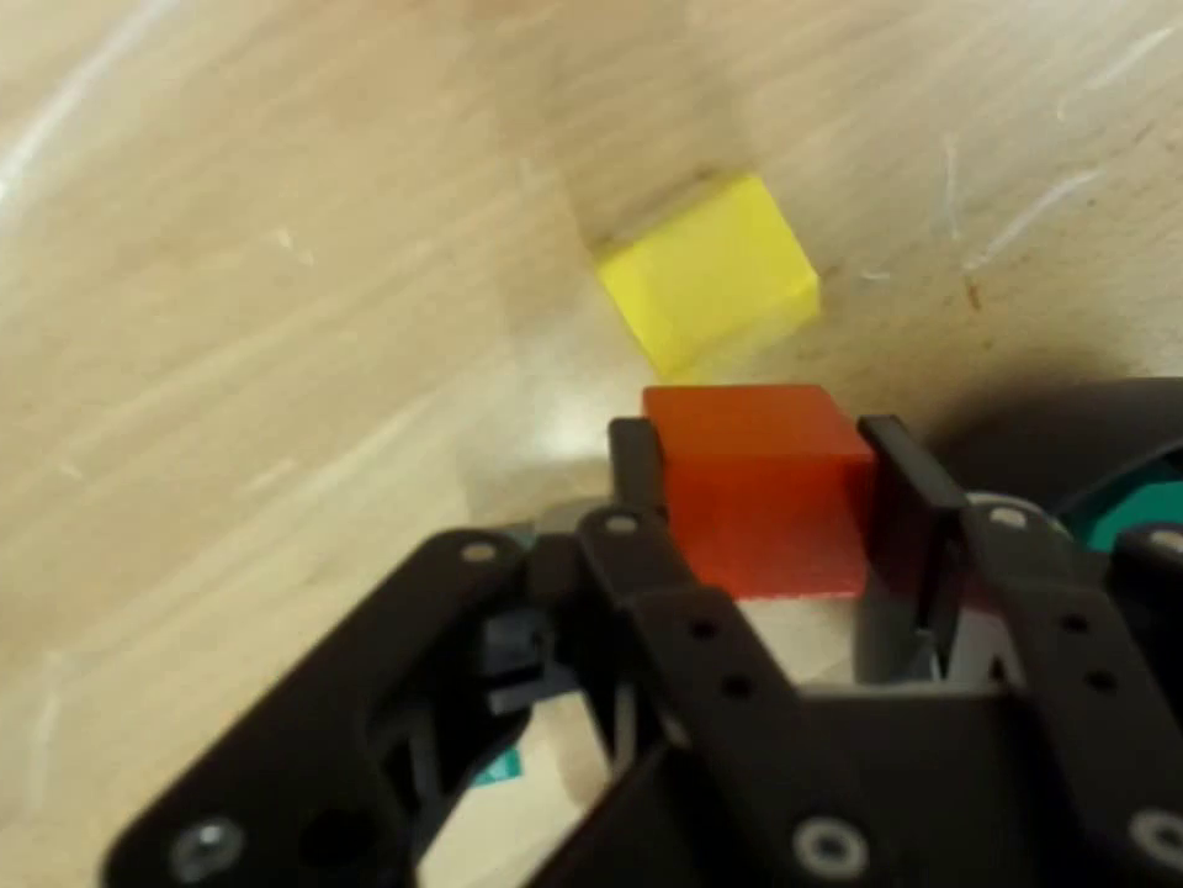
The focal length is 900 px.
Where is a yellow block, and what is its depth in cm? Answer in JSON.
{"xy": [709, 281], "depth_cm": 19.5}
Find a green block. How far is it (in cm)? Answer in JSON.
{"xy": [1152, 495], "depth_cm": 24.7}
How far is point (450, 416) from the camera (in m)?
0.235
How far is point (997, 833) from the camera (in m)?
0.076
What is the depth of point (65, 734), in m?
0.260
